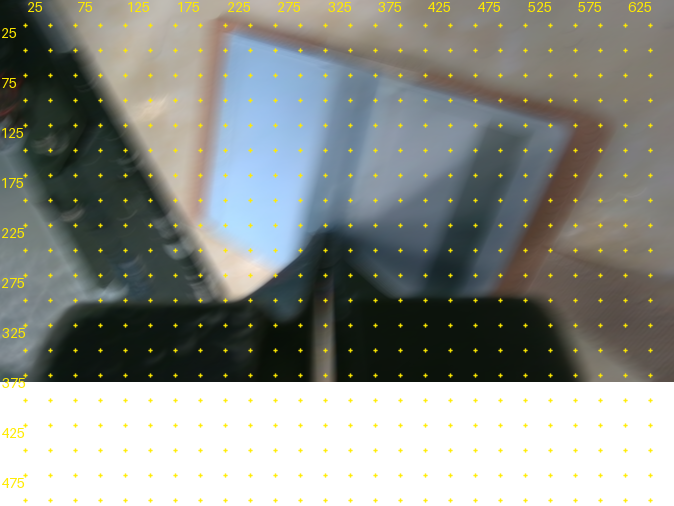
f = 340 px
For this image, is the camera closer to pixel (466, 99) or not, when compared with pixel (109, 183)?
Yes.
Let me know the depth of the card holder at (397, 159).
13.0 centimetres.
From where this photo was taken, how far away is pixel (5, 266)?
33.0 centimetres.
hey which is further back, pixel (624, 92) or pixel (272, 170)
Pixel (272, 170).
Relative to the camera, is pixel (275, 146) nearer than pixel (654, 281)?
No.
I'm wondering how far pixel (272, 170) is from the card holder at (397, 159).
5.8 centimetres.
